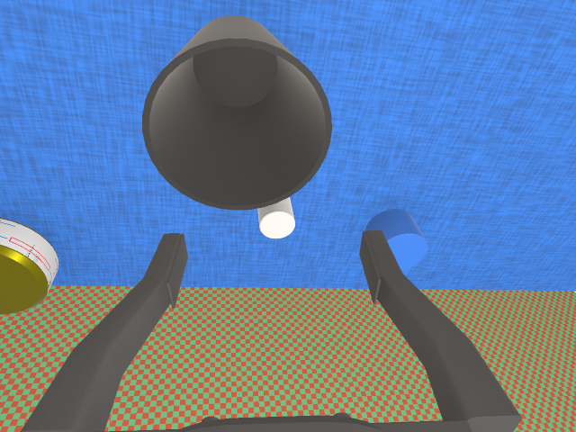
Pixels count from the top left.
what depth is the spot at pixel 495,253 at
Report lengths in meters. Format: JSON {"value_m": 0.408}
The cylinder at 400,236 nearer to the lens than the cup at 237,118? Format: JSON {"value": false}
Say the depth of the spot at pixel 129,74. Report lengths in meters. Format: JSON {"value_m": 0.248}
Which is at less depth: the spot at pixel 146,192 or the spot at pixel 180,88? Format: JSON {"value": "spot at pixel 180,88"}
Depth comparison between the spot at pixel 342,274 and the spot at pixel 563,340: which is farther? Format: JSON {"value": "spot at pixel 563,340"}
Would you say the spot at pixel 106,212 lies more than 0.2 metres from where the camera is? Format: JSON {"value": true}
